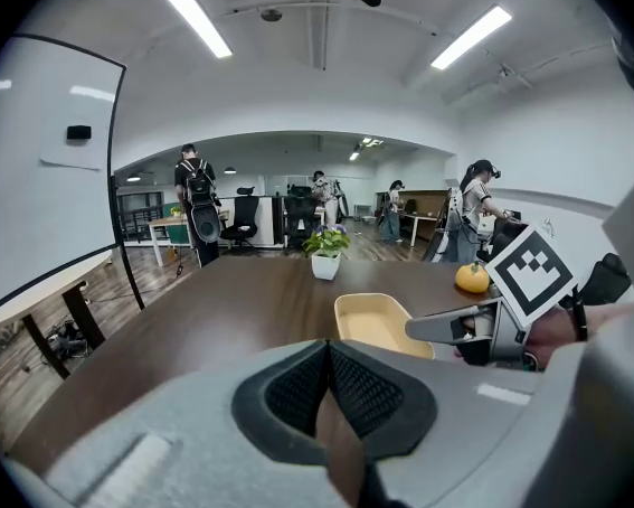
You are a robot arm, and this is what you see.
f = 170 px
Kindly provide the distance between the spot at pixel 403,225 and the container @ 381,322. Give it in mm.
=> Roughly 5436 mm.
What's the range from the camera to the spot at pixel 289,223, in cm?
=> About 266.4 cm.
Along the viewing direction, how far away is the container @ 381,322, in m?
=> 0.279 m or so.
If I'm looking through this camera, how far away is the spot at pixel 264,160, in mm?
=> It's roughly 4803 mm from the lens.
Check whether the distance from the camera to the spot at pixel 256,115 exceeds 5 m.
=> no
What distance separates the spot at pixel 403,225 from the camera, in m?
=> I'd say 4.938 m.
